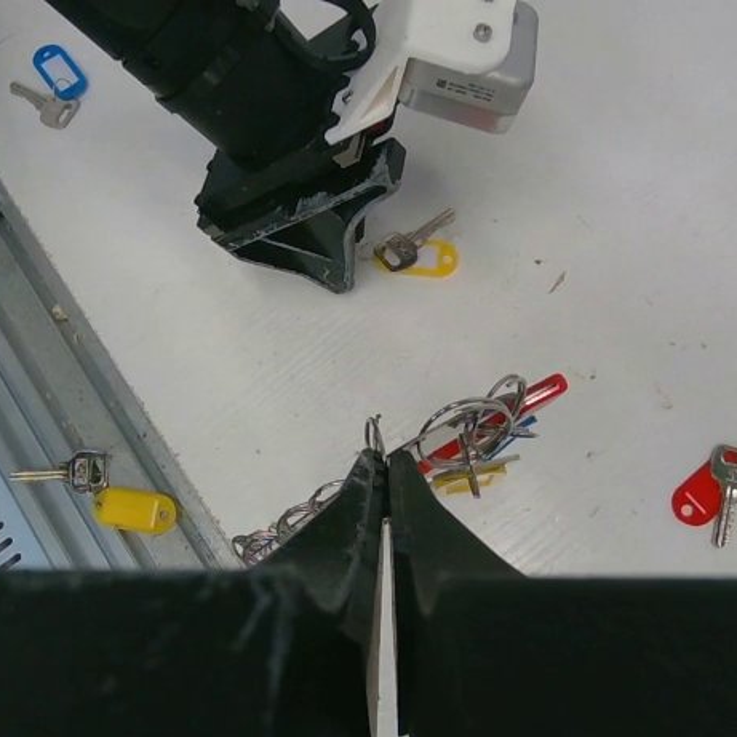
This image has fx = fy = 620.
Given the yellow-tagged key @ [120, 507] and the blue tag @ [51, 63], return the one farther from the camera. The farther one is the blue tag.
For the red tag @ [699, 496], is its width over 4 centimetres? nope
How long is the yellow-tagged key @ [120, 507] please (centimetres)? close to 4.7 centimetres
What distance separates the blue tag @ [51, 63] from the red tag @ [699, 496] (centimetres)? Estimated: 48.0 centimetres.
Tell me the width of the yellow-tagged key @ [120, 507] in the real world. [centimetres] Close to 2.2 centimetres.
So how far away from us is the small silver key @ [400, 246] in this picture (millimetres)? Somewhere near 363 millimetres.
